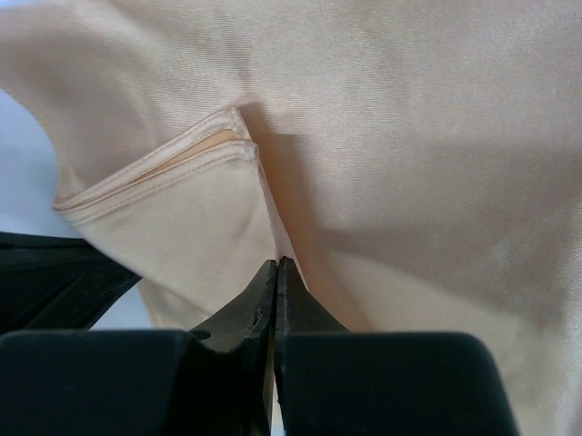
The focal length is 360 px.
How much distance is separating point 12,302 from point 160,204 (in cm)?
7.5

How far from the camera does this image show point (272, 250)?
6.45 inches

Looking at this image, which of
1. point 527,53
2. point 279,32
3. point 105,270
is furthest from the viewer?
point 105,270

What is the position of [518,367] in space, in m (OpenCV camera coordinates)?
(0.098, 0.064, 0.154)

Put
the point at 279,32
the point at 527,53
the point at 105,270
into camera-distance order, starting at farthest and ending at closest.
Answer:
the point at 105,270 > the point at 279,32 > the point at 527,53

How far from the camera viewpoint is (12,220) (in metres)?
0.246

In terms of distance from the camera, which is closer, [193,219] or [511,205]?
[511,205]

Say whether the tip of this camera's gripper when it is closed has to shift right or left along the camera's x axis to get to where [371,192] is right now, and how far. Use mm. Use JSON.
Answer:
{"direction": "right", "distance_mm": 36}

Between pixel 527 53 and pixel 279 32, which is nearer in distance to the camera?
pixel 527 53

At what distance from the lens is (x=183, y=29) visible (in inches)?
5.48

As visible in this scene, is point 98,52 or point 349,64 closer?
point 349,64

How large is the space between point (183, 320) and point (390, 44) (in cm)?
18.0

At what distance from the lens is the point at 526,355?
150 millimetres

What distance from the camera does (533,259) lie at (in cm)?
13.1

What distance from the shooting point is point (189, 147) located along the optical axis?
0.157 meters

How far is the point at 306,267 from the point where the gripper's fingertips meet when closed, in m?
0.023

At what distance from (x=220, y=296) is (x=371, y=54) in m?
0.134

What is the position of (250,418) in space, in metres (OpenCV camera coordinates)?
(-0.008, 0.037, 0.066)

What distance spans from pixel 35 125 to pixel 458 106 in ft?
0.700

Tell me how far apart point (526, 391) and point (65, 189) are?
247 millimetres

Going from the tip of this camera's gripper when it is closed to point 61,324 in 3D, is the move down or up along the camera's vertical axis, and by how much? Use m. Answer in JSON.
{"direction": "down", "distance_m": 0.029}

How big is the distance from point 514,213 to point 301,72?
9.1cm

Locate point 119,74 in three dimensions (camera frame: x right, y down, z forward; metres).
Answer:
(-0.078, -0.066, 0.160)

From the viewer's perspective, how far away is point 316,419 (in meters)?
0.029

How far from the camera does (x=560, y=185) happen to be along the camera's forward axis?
0.386ft

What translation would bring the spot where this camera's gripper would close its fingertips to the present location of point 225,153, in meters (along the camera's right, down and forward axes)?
(-0.023, -0.048, 0.003)

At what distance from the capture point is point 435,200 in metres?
0.134
